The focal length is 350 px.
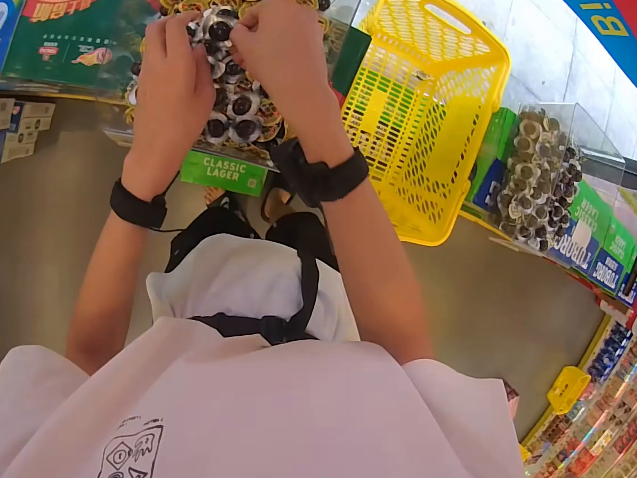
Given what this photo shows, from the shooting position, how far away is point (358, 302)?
34.2cm

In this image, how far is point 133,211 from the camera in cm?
30.5

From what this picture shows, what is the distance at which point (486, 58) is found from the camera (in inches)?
24.23

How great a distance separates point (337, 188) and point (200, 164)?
0.928 meters

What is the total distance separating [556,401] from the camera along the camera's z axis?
2.104 metres

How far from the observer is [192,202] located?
132.7 centimetres

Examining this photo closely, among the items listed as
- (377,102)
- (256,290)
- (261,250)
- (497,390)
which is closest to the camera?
(497,390)

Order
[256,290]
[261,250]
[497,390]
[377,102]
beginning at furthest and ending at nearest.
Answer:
[377,102]
[261,250]
[256,290]
[497,390]

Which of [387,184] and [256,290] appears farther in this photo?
[387,184]

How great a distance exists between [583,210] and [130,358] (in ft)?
3.236

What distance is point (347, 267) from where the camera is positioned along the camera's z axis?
1.108ft

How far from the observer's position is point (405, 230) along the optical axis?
69.8 centimetres

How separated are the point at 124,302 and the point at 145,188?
12.7 cm

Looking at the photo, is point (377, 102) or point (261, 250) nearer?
point (261, 250)

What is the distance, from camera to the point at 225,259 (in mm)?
454

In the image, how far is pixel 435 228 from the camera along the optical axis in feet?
2.234

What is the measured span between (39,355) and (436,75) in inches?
35.99

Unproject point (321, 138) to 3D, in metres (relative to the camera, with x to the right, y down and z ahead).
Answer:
(0.003, -0.080, 0.270)

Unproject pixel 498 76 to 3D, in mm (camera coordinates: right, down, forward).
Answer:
(371, -348, 595)

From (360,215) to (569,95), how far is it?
2054 millimetres

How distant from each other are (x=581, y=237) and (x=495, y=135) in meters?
0.420

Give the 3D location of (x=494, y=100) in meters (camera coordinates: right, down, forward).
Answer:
(0.348, -0.287, 0.589)
